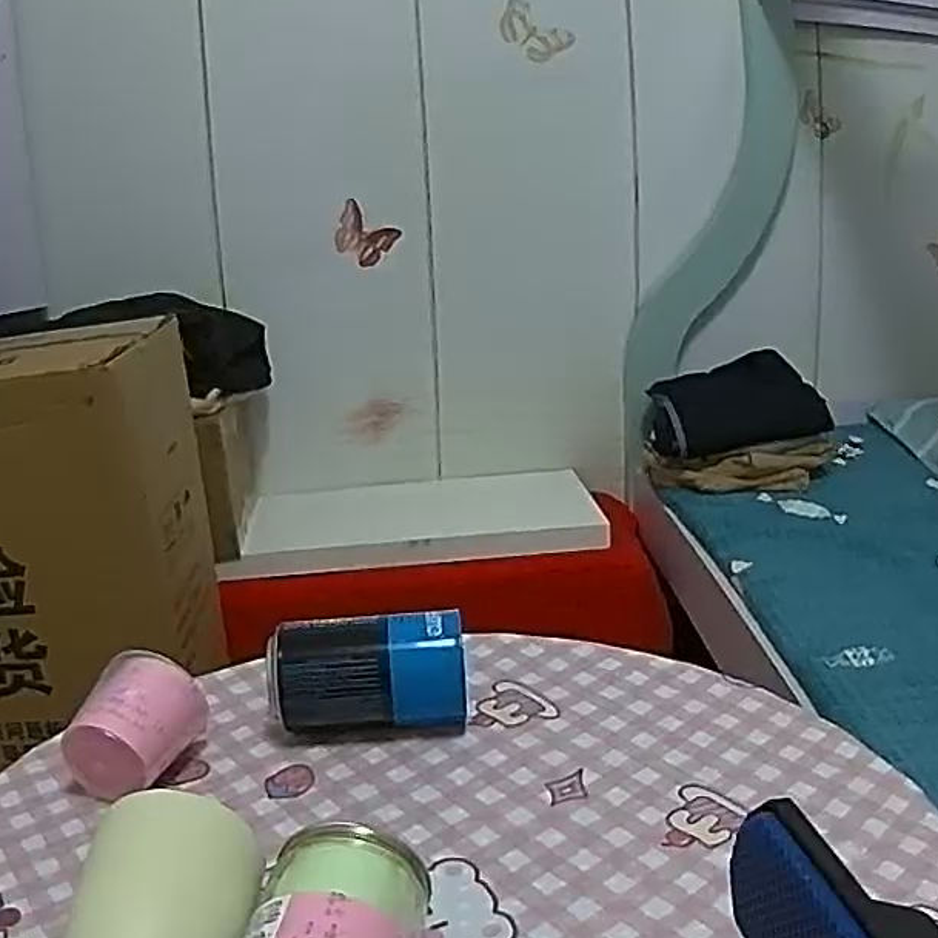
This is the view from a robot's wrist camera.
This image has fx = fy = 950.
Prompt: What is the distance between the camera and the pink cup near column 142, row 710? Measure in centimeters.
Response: 51.3

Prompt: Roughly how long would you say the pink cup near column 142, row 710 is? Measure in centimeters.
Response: 9.1

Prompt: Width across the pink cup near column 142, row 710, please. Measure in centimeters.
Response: 6.1

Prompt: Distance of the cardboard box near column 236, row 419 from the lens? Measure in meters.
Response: 1.698

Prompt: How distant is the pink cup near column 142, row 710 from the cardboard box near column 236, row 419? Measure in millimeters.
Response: 1228

